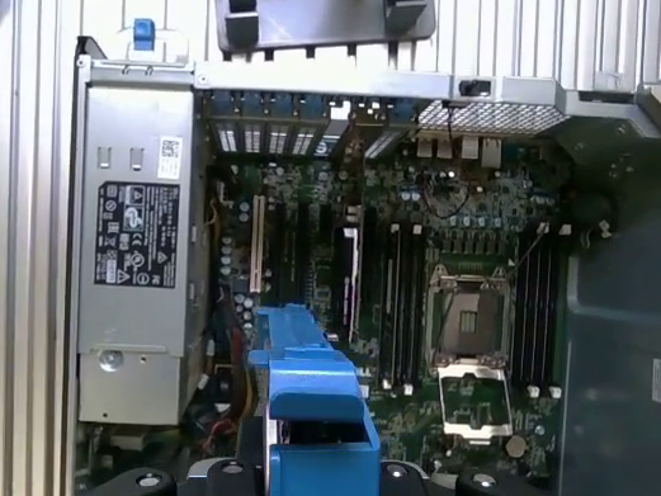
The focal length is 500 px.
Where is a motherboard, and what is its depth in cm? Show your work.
Pixel: (425, 256)
Edges: (220, 298), (561, 313)
Size in pixels = √((561 - 220)² + (313 - 298)²) = 341 px
Real size ≈ 31.8 cm
Depth = focal length × real size / size in pixels = 500 × 31.8 / 341 = 46.6 cm
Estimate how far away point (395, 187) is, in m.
0.464
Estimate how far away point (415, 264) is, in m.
0.462
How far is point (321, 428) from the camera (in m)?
0.113
